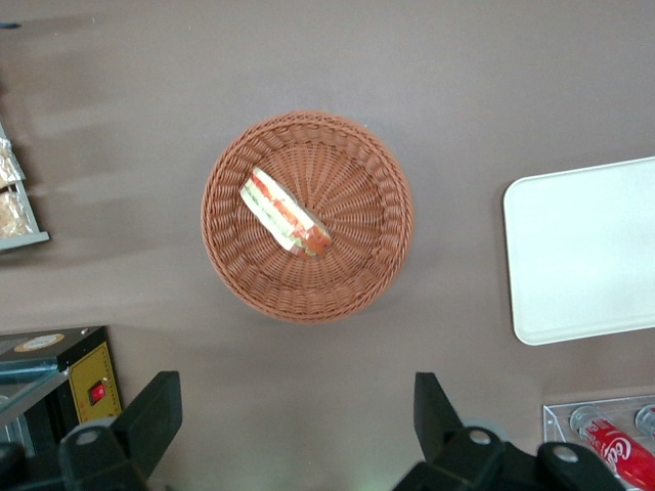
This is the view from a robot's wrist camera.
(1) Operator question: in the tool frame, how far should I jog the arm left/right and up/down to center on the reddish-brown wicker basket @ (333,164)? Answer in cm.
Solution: Move 1.9 cm to the right and 10.7 cm up.
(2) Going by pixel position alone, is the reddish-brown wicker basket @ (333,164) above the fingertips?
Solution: Yes.
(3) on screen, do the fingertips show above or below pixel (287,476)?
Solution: The fingertips appear above pixel (287,476) in the photo.
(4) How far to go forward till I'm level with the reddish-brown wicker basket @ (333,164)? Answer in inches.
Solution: Roughly 17.1 in ahead of the tips.
